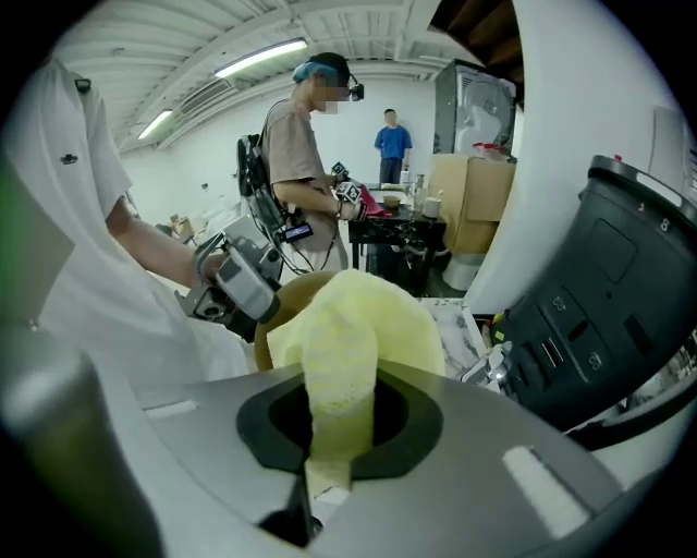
Q: distance between the point at (243, 317) and the point at (228, 197)? Report lengths in millimeters. Reply in plain English.
A: Looks like 4245 millimetres.
Q: Not the pixel distance, the real one: how far is the point at (256, 249) from the point at (364, 131)? Report lengths in millimeters. Reply in plain English.
A: 3334 millimetres
Q: Find which of the point at (364, 131) and the point at (395, 223) lies farther from the camera. Reply in plain English.
A: The point at (364, 131) is further.
Q: what is distance between the point at (308, 195) and the point at (263, 315)
Report lengths in millimeters. Reply in plain English.
A: That's roughly 541 millimetres.
Q: Is the point at (308, 195) located more distant from the camera compared to the point at (256, 249)? Write 1 for yes and 0 for no.
A: 1
